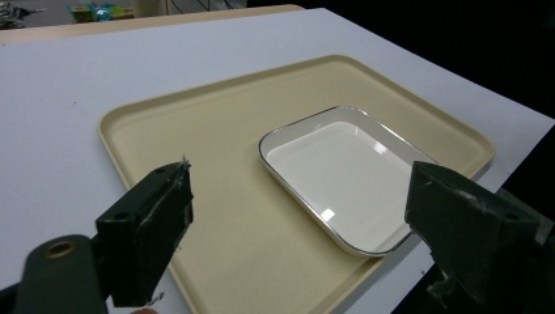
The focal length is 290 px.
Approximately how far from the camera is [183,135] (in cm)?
28.7

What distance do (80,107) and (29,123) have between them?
0.044 metres

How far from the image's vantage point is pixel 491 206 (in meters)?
0.067

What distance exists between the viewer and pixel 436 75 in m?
0.492

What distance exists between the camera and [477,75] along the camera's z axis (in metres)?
0.782

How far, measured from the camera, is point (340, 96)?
39.4cm

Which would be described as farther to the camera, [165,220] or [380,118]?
[380,118]

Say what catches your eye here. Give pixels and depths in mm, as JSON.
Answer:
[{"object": "dish", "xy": [347, 177], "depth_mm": 285}]

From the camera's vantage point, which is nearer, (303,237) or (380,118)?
(303,237)

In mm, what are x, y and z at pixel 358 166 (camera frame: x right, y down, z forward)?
(84, 10, 299)

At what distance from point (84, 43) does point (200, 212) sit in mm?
322

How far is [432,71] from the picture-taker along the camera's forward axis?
50.2cm

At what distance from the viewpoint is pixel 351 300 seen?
19.9 cm

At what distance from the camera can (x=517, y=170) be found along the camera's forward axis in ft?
1.155

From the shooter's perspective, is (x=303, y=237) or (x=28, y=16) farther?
(x=28, y=16)

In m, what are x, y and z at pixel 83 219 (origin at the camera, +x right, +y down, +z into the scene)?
(-0.144, 0.046, 0.209)

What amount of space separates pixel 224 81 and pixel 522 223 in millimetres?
334

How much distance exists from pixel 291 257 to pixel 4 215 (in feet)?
0.685
